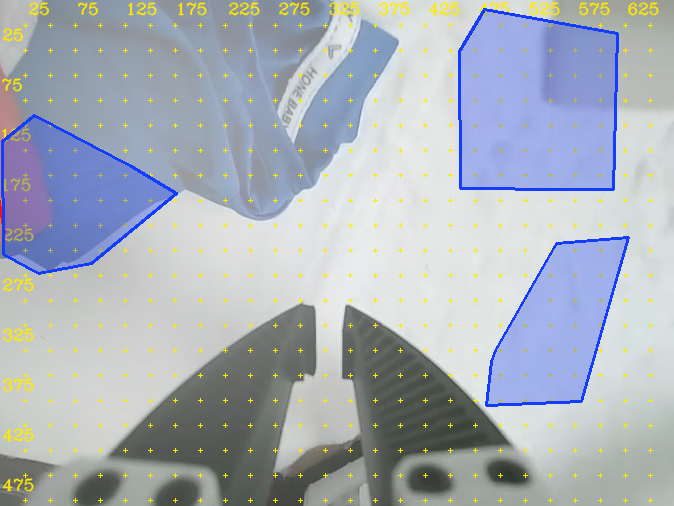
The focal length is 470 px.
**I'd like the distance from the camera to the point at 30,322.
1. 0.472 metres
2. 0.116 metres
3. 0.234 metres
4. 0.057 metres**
3

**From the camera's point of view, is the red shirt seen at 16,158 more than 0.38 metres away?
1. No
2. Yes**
1

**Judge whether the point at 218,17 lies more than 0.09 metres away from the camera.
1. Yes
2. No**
1

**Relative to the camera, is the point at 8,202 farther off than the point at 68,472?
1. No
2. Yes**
2

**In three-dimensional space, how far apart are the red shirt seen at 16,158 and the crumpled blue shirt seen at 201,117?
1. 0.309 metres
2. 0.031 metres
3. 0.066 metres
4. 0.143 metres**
3

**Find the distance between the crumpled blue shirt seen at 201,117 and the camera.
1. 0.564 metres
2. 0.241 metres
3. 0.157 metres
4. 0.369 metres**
3

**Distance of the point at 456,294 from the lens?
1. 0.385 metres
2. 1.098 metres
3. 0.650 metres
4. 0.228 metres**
4

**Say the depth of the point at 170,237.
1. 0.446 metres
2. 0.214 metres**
2

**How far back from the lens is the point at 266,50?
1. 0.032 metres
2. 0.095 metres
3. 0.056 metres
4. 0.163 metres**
4

